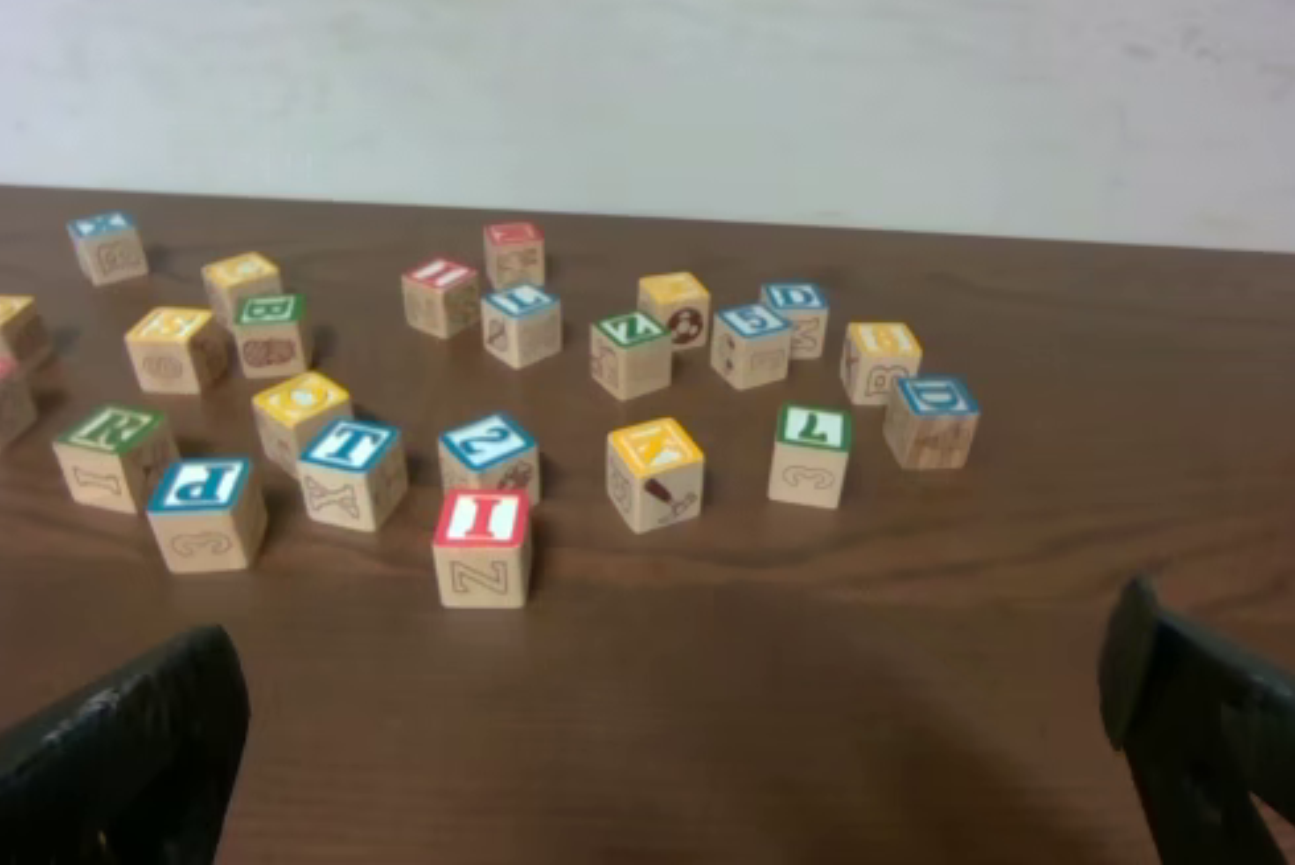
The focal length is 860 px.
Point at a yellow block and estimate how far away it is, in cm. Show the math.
Location: (656, 445)
Edge pixels: (623, 455), (689, 438)
Size in the image = √((689 - 623)² + (455 - 438)²) = 68 px
Actual size ≈ 2.7 cm
Depth = focal length × actual size / size in the image = 860 × 2.7 / 68 = 34.1 cm
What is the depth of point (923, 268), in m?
0.557
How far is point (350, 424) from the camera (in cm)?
34.0
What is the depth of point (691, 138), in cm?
57.5
